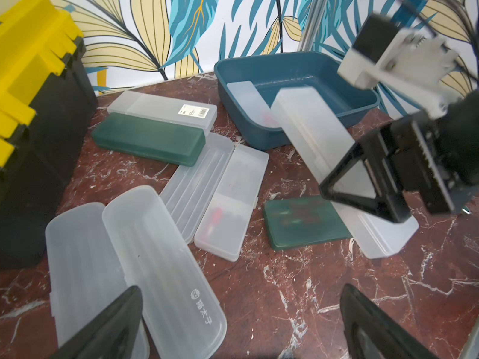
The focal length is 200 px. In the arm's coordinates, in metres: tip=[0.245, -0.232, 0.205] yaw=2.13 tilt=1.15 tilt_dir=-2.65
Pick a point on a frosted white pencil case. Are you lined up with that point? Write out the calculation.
Frosted white pencil case: pixel (311, 124)
Spot straight below the gripper: (216, 325)
Gap right in the image ≈ 0.090 m
Gap up in the image ≈ 0.176 m
Image right, in the arm's axes = (cos(yaw), sin(yaw)) = (cos(2.13), sin(2.13)) = (-0.531, 0.848)
Image up, in the arm's axes = (-sin(yaw), cos(yaw)) = (-0.848, -0.531)
Move = gap right × image right + gap up × image up = 0.090 × (-0.531, 0.848) + 0.176 × (-0.848, -0.531) = (-0.197, -0.017) m
Goal = tip + move = (0.245, -0.232) + (-0.197, -0.017) = (0.048, -0.249) m
Length of the move = √((-0.197)² + (-0.017)²) = 0.198 m
Lined up (within 0.02 m)? 0.198 ≥ 0.02, so no
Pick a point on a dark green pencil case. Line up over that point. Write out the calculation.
Dark green pencil case: pixel (295, 220)
Spot straight below the gripper: (216, 325)
Gap right in the image ≈ 0.116 m
Gap up in the image ≈ 0.130 m
Image right, in the arm's axes = (cos(yaw), sin(yaw)) = (cos(2.13), sin(2.13)) = (-0.531, 0.848)
Image up, in the arm's axes = (-sin(yaw), cos(yaw)) = (-0.848, -0.531)
Move = gap right × image right + gap up × image up = 0.116 × (-0.531, 0.848) + 0.130 × (-0.848, -0.531) = (-0.172, 0.029) m
Goal = tip + move = (0.245, -0.232) + (-0.172, 0.029) = (0.073, -0.203) m
Length of the move = √((-0.172)² + 0.029²) = 0.174 m
Already lined up (within 0.02 m)? 0.174 ≥ 0.02, so no
